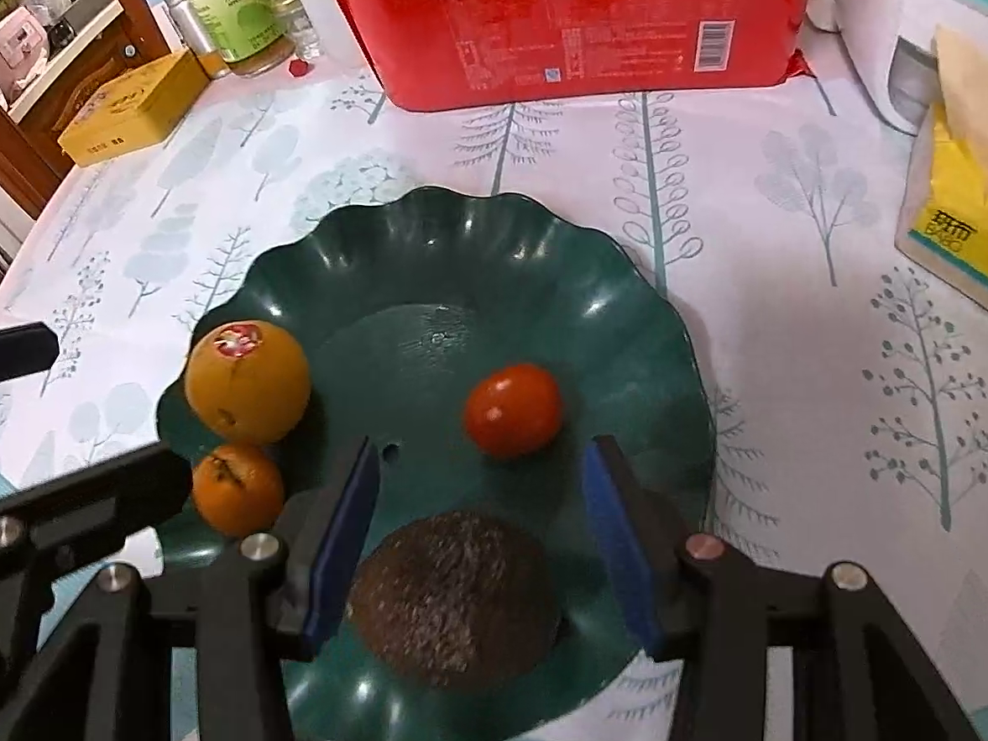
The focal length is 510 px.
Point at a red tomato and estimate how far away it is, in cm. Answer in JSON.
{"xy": [512, 412], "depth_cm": 17.8}
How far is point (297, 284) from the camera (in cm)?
24.7
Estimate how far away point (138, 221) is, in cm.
34.9
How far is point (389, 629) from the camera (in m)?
0.124
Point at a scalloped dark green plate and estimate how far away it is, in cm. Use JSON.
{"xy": [410, 298], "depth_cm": 24.0}
